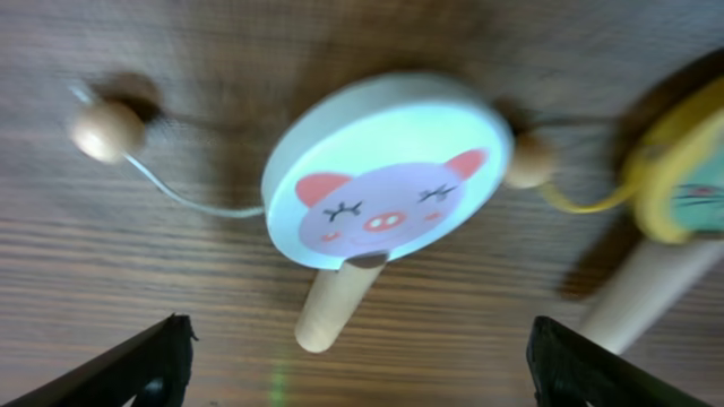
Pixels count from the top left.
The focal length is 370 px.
Operator: Estimate how far the white disc sits to the left or right of the gripper tips.
Robot: Close to 0.5 centimeters right.
Operator: Relative to the claw's center line in the wrist camera, how far up or down is the white disc?
Robot: You need 5.1 centimeters up.
